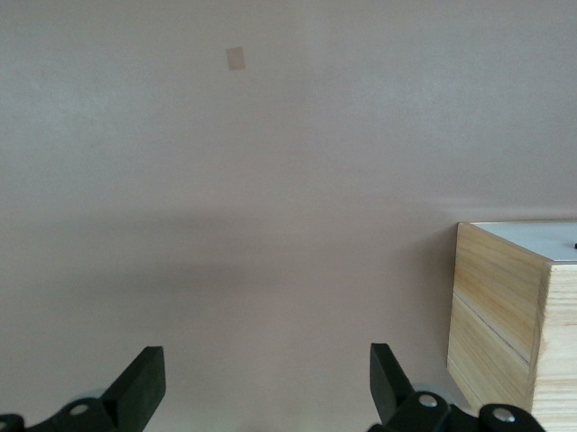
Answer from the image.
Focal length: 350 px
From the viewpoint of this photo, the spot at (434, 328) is 57.1 centimetres away.
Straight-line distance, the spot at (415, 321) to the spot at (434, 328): 3.4 centimetres.
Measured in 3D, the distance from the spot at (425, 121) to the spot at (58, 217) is 58.3 centimetres.
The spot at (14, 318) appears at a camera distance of 59.0 centimetres.
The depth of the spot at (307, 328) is 57.8 centimetres.
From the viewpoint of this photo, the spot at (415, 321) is 57.0 centimetres away.
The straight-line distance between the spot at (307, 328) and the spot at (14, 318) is 49.8 centimetres.
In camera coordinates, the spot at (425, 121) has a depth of 50.5 centimetres.
